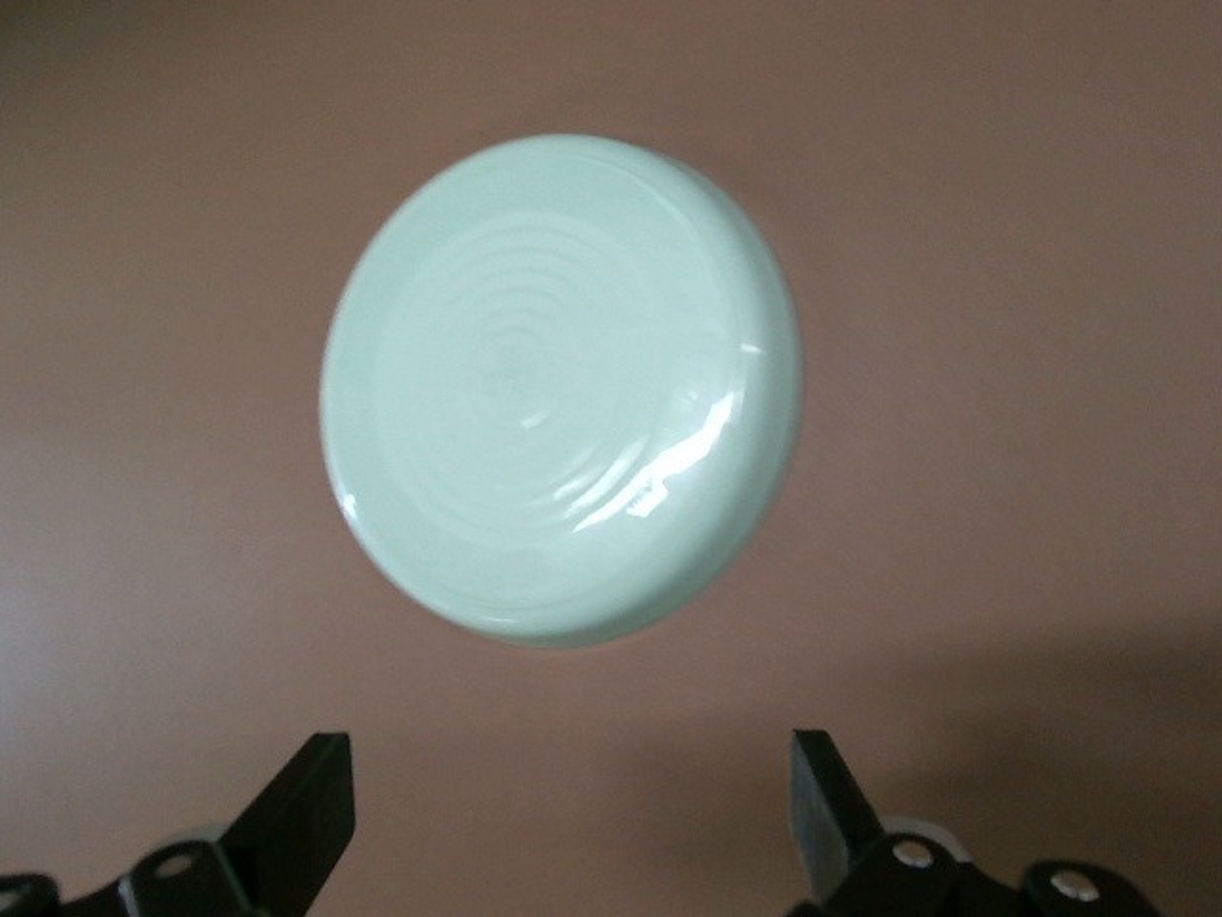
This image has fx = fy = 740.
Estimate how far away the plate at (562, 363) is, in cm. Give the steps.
Real span: about 16.0 cm
Opposite edges: (560, 136), (560, 644)
Span in the image = 644 - 136 = 508 px
Depth = focal length * real span / span in the image = 740 * 16.0 / 508 = 23.3 cm
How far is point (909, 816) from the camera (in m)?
0.207
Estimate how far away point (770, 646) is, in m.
0.223
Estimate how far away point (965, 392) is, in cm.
20.7
